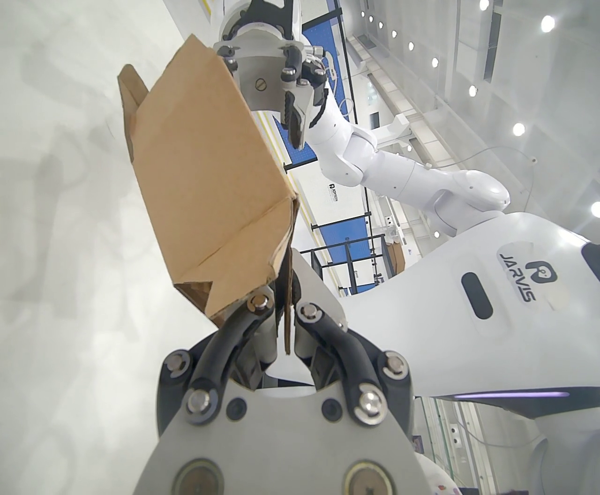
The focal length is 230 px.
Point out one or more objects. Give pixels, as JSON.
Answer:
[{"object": "carton", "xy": [201, 178]}]

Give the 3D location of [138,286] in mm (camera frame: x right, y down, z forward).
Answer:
(-173, 40, 256)

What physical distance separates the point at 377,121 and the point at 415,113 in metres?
0.875

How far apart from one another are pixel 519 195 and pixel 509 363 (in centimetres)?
468.3

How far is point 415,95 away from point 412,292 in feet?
21.479

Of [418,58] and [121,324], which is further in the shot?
[418,58]

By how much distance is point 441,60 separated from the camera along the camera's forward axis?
4081 millimetres

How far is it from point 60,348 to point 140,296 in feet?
0.297

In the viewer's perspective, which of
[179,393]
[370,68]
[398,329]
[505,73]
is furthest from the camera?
[370,68]

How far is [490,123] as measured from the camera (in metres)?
3.545

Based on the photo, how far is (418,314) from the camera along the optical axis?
36.3 centimetres

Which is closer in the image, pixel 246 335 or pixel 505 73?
pixel 246 335

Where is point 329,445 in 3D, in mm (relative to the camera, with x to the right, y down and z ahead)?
(10, 47, 52)

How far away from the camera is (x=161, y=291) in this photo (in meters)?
0.287

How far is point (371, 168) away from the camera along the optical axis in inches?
19.02

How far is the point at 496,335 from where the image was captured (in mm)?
272

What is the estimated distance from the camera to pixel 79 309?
0.192m

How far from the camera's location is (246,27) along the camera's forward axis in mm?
168
